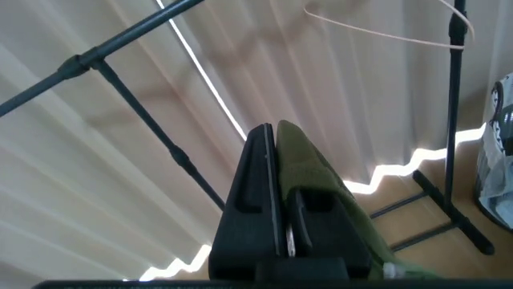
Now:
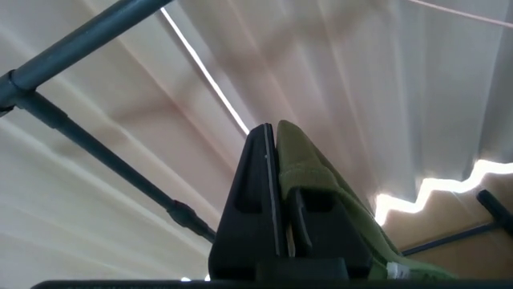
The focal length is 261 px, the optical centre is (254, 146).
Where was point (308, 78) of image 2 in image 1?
[272, 73]
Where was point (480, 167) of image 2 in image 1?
[418, 154]
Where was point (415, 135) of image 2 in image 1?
[359, 123]
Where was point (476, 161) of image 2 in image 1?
[414, 150]
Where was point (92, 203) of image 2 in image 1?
[103, 173]
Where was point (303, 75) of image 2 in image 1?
[268, 71]
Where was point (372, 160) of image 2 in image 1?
[328, 144]
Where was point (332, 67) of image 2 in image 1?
[289, 66]
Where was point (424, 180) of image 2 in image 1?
[376, 167]
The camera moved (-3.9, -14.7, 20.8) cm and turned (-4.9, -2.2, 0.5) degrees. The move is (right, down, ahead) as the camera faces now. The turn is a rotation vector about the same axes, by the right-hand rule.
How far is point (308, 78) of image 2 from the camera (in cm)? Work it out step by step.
Match in image 1: (272, 73)
Lens distortion: small
Corrected for the turn = (272, 73) rotated by (4.9, 2.2, -0.5) degrees = (282, 48)
Shift in y = 48 - 78 = -30 px
Pixels from centre = 48 - 146 = -98 px
Depth = (focal length · move down - pixels from centre · move ahead) / shift = (261 · (-14.7) - (-98) · 20.8) / (-30) = (-3836.7 - (-2038.4)) / (-30) = -1798.3 / (-30) = 59.9 cm
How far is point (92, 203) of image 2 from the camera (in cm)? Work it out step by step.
Match in image 1: (103, 173)
Lens distortion: small
Corrected for the turn = (103, 173) rotated by (4.9, 2.2, -0.5) degrees = (117, 151)
Shift in y = 151 - 203 = -52 px
Pixels from centre = 151 - 146 = 5 px
Depth = (focal length · move down - pixels from centre · move ahead) / shift = (261 · (-14.7) - 5 · 20.8) / (-52) = (-3836.7 - 104) / (-52) = -3940.7 / (-52) = 75.8 cm
